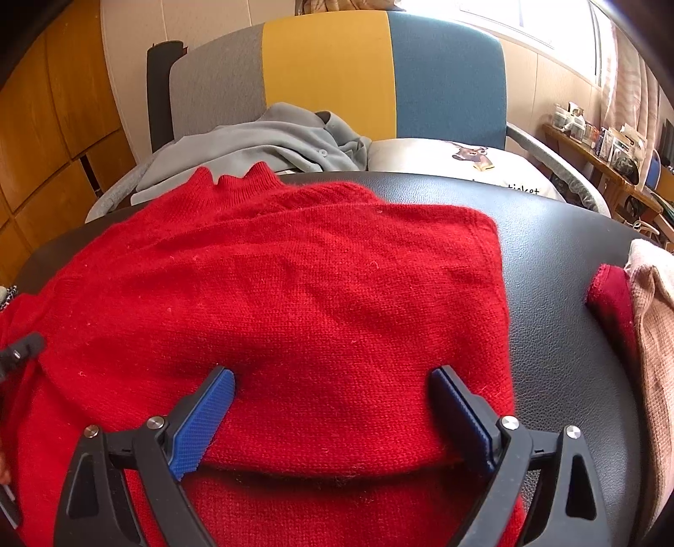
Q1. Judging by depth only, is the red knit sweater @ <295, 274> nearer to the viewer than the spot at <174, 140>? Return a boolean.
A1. true

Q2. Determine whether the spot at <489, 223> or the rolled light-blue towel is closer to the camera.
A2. This image doesn't seem to have a rolled light-blue towel in it.

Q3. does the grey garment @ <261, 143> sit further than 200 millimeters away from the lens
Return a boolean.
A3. true

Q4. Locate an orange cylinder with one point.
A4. I can't answer that: there isn't an orange cylinder in the photo.

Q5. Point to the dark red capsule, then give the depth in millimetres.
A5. I'd need a view that shows the dark red capsule, and this one doesn't.

